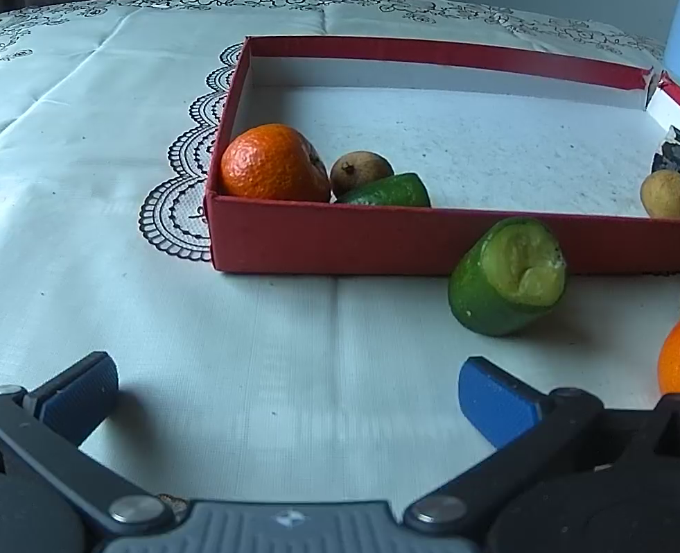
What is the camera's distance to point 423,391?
0.16m

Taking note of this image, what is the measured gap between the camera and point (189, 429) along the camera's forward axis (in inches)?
5.49

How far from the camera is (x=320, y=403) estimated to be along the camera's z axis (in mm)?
151

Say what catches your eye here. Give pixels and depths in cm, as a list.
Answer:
- tan ball (667,195): 22.2 cm
- cut green fruit (507,278): 15.3 cm
- small brown fruit (358,171): 20.2 cm

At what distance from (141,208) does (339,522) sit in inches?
7.40

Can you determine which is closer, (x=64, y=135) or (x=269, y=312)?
(x=269, y=312)

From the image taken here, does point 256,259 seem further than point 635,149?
No

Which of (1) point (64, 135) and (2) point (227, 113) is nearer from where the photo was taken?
(2) point (227, 113)

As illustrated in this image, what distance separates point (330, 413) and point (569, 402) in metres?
0.07

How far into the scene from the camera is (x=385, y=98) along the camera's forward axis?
310 mm

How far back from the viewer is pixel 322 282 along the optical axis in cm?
19.1

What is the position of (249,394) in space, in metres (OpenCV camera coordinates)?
(-0.027, 0.036, 0.152)

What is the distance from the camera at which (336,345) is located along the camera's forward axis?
169mm

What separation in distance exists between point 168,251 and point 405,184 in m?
0.10

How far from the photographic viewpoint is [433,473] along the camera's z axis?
0.14m

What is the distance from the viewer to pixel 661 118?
32.8cm

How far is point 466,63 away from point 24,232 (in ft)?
0.94

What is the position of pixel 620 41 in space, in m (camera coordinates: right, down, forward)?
(0.363, -0.285, 0.537)
